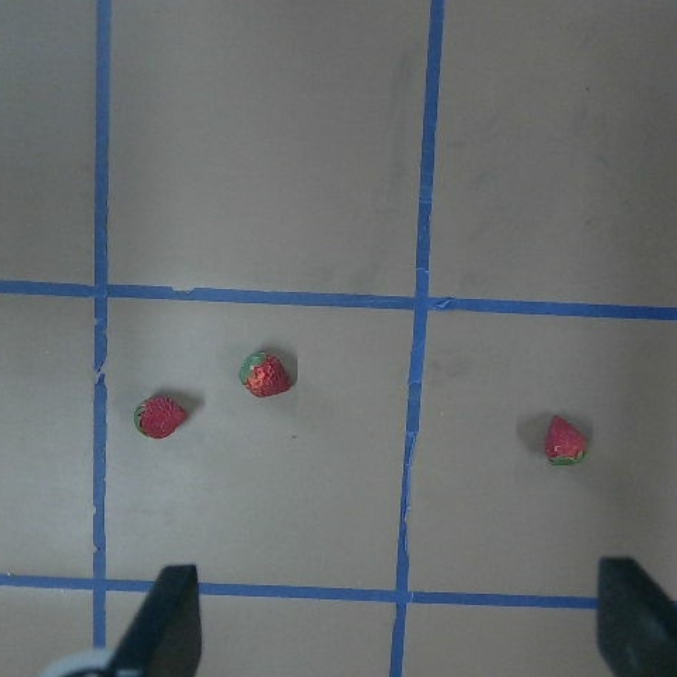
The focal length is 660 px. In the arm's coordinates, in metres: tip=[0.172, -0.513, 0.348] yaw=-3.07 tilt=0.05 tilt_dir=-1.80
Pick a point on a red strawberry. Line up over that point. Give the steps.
Red strawberry: at (566, 444)
Where the gripper would land: (359, 389)
Gap right in the image ~ 0.152 m
Gap up in the image ~ -0.042 m
Image right, in the arm's axes = (cos(yaw), sin(yaw)) = (cos(-3.07), sin(-3.07)) = (-0.997, -0.072)
Image up, in the arm's axes = (-sin(yaw), cos(yaw)) = (0.072, -0.997)
Move = gap right * image right + gap up * image up = 0.152 * (-0.997, -0.072) + (-0.042) * (0.072, -0.997) = (-0.155, 0.031) m
Target = tip + move = (0.172, -0.513) + (-0.155, 0.031) = (0.017, -0.482) m
Length of the move = sqrt((-0.155)**2 + 0.031**2) = 0.158 m
Lined up before moving (within 0.02 m)? 0.158 >= 0.02, so no
